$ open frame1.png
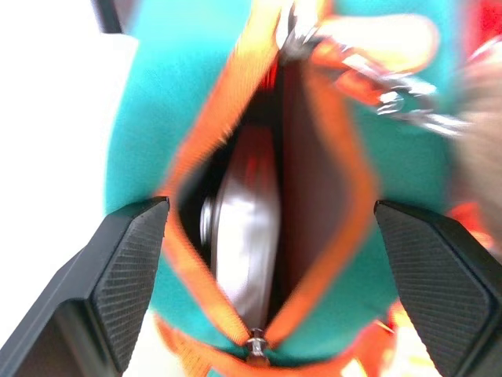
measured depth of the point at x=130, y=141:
86 millimetres
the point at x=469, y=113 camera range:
73 millimetres
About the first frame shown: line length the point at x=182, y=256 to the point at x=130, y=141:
46 millimetres
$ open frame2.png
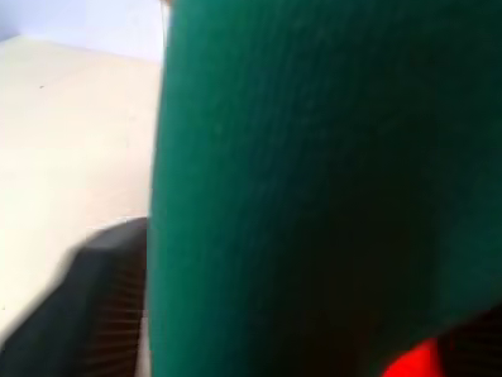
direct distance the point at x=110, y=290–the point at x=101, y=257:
7 millimetres
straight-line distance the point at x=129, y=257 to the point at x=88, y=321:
13 millimetres
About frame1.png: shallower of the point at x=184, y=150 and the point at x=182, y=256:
the point at x=184, y=150
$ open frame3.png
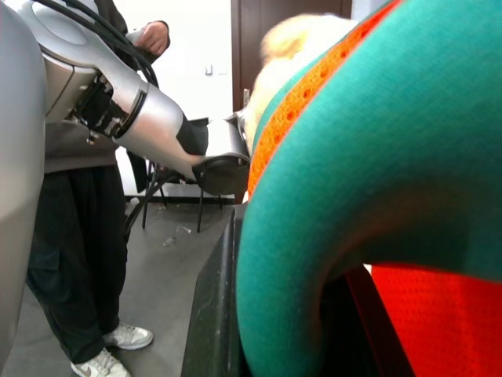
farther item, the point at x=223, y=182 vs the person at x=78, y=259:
the person at x=78, y=259
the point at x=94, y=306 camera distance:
939 millimetres
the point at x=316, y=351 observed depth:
58 millimetres
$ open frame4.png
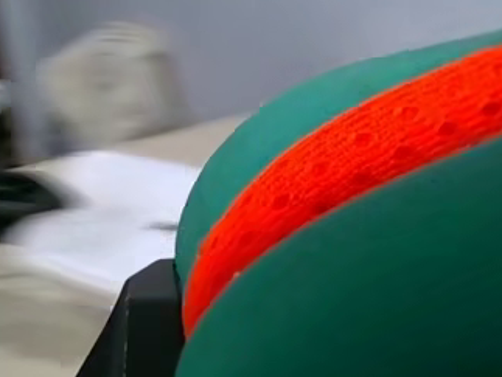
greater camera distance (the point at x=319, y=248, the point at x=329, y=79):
the point at x=329, y=79
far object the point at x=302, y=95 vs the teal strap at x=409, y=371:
the point at x=302, y=95
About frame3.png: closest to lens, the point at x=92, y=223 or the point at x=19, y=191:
the point at x=19, y=191
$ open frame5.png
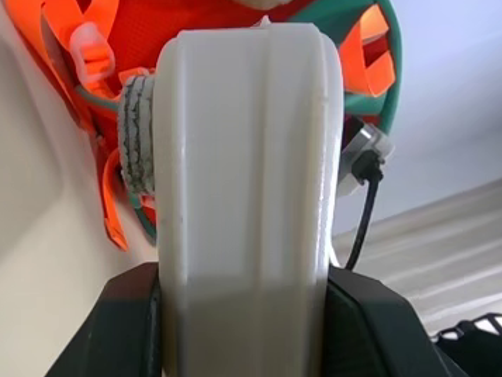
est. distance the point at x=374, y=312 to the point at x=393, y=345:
7 millimetres
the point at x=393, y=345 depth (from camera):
69 millimetres
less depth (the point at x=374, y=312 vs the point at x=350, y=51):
the point at x=374, y=312
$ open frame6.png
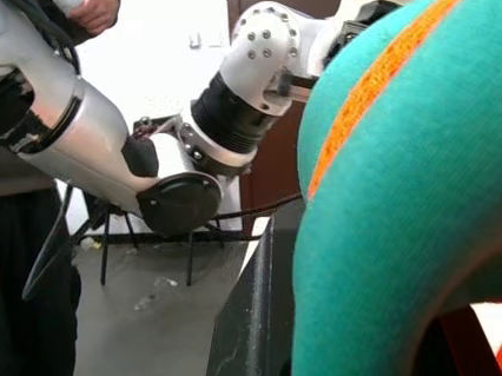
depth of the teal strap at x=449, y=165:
43 millimetres
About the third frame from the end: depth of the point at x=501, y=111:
52 millimetres
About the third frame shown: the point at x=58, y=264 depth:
861 millimetres
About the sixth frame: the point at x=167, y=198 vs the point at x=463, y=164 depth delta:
317 millimetres
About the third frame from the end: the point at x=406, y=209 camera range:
49 millimetres
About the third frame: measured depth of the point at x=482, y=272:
61 millimetres
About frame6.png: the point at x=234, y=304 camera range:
70 millimetres
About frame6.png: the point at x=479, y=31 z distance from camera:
43 millimetres
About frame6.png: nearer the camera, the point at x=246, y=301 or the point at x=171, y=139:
the point at x=246, y=301
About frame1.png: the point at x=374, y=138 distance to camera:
82 millimetres
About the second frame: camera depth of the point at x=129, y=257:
75 millimetres
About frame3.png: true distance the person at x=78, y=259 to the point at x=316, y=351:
982 millimetres
